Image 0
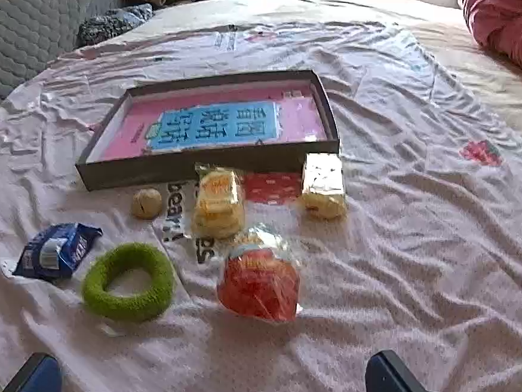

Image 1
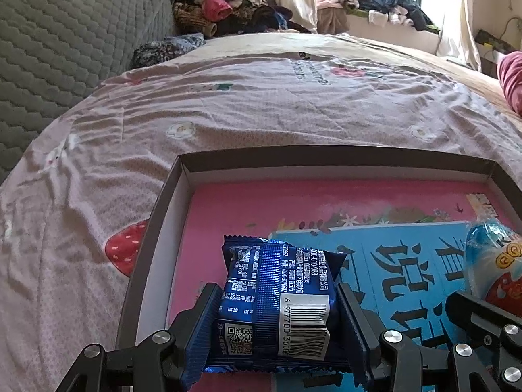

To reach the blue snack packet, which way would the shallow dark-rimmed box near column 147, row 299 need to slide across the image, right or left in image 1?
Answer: right
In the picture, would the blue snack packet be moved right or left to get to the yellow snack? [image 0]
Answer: right
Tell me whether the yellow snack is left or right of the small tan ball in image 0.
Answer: right
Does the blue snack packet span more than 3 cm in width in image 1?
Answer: yep
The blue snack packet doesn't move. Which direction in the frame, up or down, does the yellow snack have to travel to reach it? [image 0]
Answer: down
